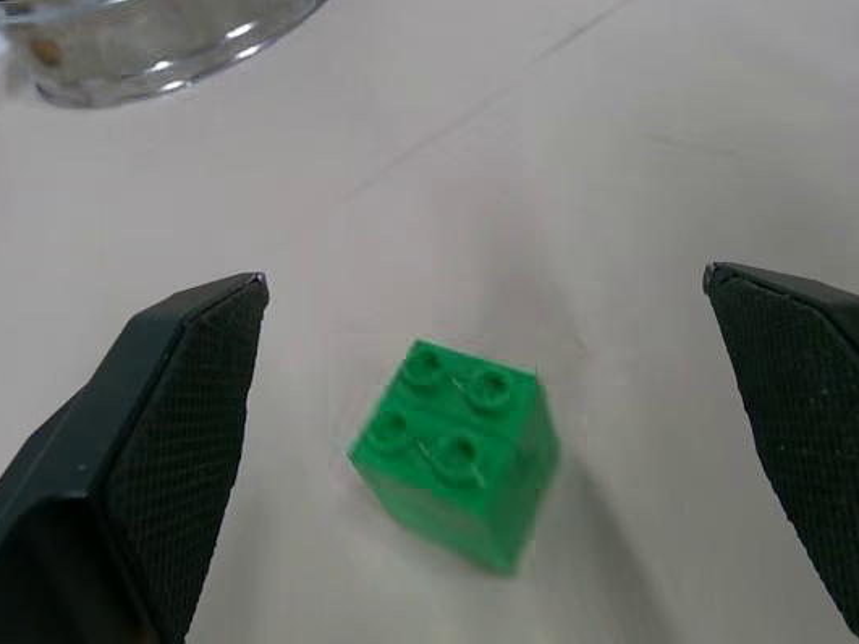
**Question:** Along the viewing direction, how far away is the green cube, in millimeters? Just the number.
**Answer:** 124

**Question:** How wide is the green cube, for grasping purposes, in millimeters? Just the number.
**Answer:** 43

